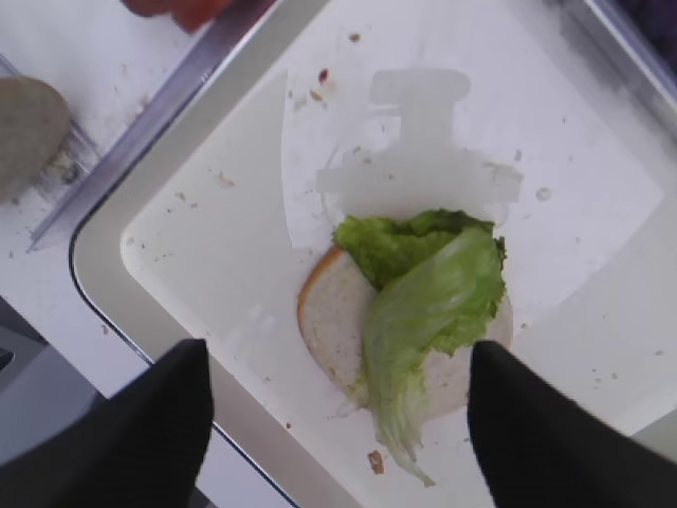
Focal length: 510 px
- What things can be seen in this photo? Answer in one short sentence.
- A green lettuce leaf on a round piece of bread, a white tray with crumbs, part of a red item, and two dark gripper fingers are in view.
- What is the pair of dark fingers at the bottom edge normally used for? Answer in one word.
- Gripping
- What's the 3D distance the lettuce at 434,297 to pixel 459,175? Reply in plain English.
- roughly 2.4 inches
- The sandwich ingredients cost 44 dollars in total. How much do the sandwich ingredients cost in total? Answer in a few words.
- 44 dollars
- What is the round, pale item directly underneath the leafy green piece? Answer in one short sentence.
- It is a round piece of bread, like half of a bun.
